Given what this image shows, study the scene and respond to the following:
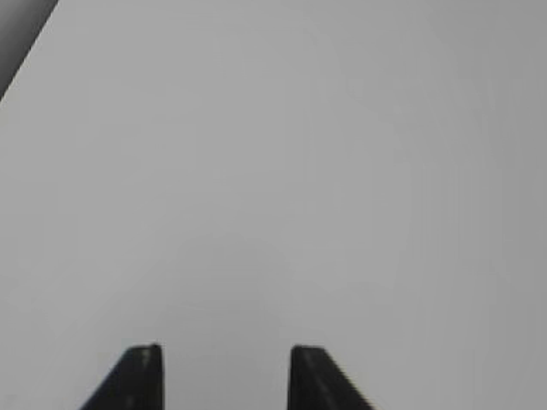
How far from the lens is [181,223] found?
1.498 feet

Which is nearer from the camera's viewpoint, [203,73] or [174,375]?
[174,375]

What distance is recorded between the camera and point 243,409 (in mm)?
364

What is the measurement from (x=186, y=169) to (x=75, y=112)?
114mm

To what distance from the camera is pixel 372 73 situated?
578 millimetres

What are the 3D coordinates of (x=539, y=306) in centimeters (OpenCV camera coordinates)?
(15.3, 5.9, 41.8)

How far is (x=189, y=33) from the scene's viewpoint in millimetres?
619

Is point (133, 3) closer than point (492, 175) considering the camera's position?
No

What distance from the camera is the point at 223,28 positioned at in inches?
24.63

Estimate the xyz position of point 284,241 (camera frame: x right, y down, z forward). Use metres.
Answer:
(0.007, 0.024, 0.447)

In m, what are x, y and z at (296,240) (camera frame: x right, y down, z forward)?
(0.015, 0.023, 0.449)

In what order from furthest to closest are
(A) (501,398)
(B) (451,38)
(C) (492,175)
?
(B) (451,38) > (C) (492,175) > (A) (501,398)

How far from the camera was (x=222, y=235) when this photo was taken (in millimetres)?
450

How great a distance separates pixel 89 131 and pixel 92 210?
0.278ft

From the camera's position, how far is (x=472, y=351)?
15.52 inches

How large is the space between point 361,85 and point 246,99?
95 mm

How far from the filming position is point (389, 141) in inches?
20.45

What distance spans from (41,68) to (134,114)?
108mm

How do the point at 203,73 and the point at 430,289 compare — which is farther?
the point at 203,73

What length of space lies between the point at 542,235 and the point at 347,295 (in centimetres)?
13.5

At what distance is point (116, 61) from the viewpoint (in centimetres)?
58.5

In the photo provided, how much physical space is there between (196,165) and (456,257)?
0.187 meters

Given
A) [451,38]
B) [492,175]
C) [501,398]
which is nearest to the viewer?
[501,398]
